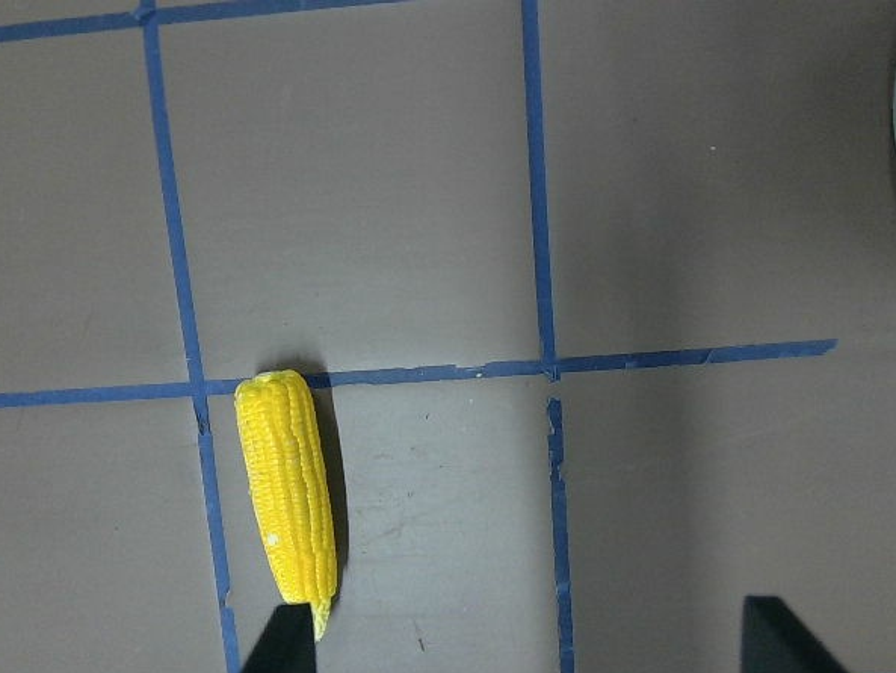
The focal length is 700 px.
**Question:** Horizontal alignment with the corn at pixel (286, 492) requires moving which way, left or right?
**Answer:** left

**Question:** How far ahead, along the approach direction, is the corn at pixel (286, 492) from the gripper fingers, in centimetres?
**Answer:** 28.4 cm

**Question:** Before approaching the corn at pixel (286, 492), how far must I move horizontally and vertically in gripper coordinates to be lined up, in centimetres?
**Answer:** 13.1 cm to the left; 5.6 cm down

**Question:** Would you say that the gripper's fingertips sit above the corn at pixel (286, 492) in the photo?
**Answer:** no

